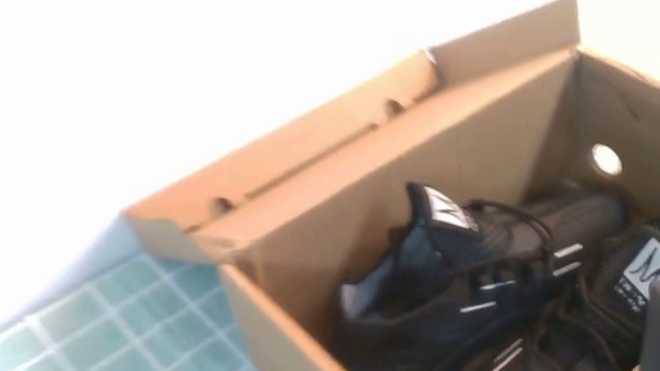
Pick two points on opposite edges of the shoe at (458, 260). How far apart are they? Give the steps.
True size ≈ 10.2 cm
Edge pixels: (411, 213), (519, 321)
Size in pixels = √((519 - 411)² + (321 - 213)²) = 153 px
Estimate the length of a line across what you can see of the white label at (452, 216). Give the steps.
True size ≈ 3.5 cm
Edge pixels: (429, 201), (474, 231)
Size in pixels = √((474 - 429)² + (231 - 201)²) = 54 px
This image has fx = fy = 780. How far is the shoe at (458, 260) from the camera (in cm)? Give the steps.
Distance from the camera = focal length · true size / size in pixels = 780 · 10.2 / 153 = 52.0 cm
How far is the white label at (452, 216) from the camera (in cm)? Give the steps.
Distance from the camera = focal length · true size / size in pixels = 780 · 3.5 / 54 = 50.6 cm
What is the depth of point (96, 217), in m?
0.61
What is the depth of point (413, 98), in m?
0.78
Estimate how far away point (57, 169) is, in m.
0.57
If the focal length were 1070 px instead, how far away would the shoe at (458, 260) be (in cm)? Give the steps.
Distance from the camera = focal length · true size / size in pixels = 1070 · 10.2 / 153 = 71.3 cm
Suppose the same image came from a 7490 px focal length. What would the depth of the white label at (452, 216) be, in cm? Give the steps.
Distance from the camera = focal length · true size / size in pixels = 7490 · 3.5 / 54 = 485.5 cm
